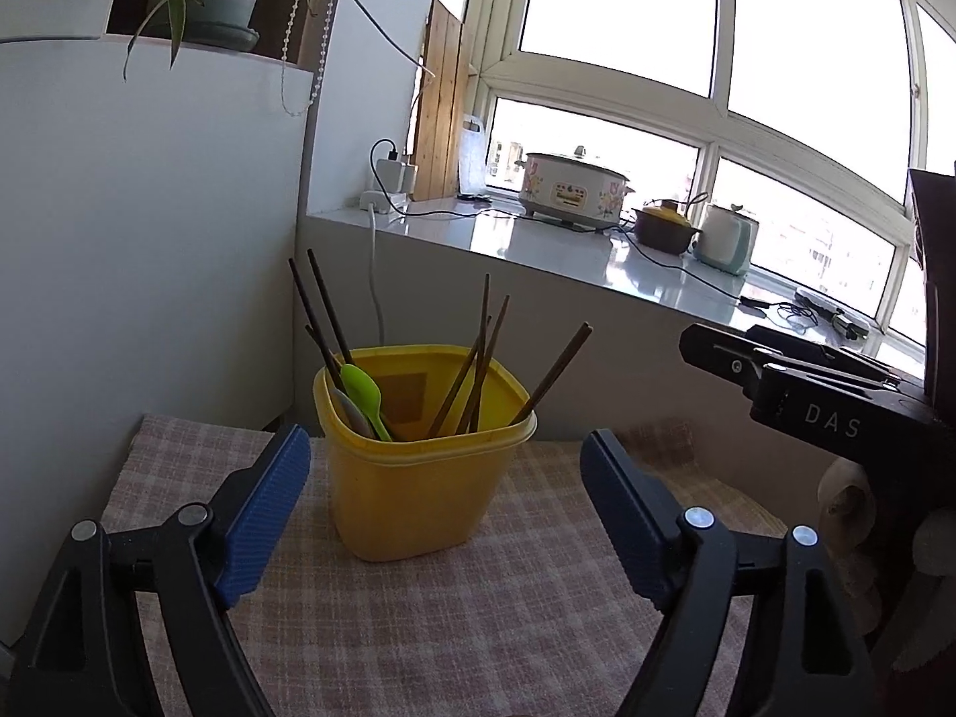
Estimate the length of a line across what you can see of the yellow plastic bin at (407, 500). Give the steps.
True size ~ 13.5 cm
Edge pixels: (328, 462), (534, 430)
Apparent size = sqrt((534 - 328)**2 + (462 - 430)**2) = 208 px
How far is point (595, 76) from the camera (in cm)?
95.3
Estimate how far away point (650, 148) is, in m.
1.006
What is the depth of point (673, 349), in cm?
43.2
